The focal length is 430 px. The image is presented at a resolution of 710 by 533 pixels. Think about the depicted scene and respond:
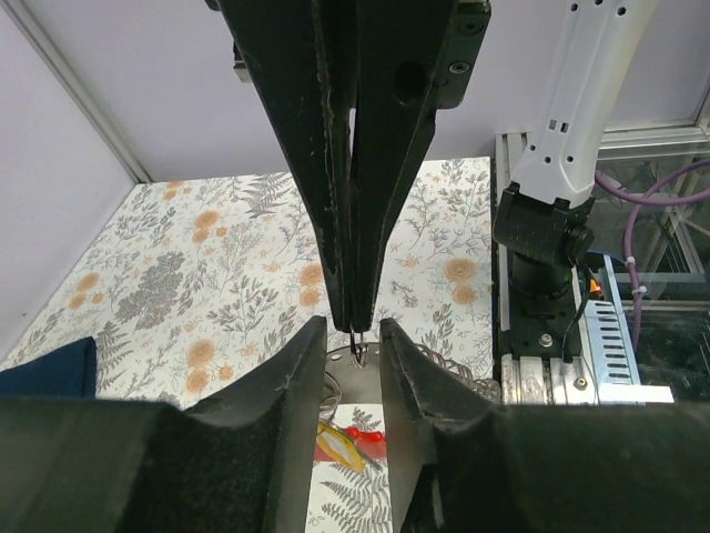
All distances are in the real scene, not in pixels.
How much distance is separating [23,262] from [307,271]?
0.48 meters

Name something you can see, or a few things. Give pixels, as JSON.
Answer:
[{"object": "yellow key", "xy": [332, 442]}]

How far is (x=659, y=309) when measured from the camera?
0.46 meters

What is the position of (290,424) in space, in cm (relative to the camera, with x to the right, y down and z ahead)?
(-1.2, 2.6, 7.5)

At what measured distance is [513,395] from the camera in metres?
0.44

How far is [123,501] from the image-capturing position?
0.03 metres

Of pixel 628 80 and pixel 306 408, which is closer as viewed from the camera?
pixel 306 408

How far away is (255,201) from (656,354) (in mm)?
617

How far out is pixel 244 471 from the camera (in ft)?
0.18

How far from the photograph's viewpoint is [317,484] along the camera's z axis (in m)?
0.43

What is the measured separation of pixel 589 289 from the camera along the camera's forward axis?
19.16 inches

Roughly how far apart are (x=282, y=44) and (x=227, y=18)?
0.037ft

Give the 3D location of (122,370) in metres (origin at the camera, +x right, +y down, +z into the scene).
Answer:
(-0.318, 0.132, 0.578)

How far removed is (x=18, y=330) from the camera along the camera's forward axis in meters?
0.69

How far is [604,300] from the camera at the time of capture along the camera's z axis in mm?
490

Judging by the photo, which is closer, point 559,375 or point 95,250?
point 559,375

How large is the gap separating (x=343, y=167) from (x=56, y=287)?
821mm

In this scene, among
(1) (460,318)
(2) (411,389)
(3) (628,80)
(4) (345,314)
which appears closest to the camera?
(2) (411,389)
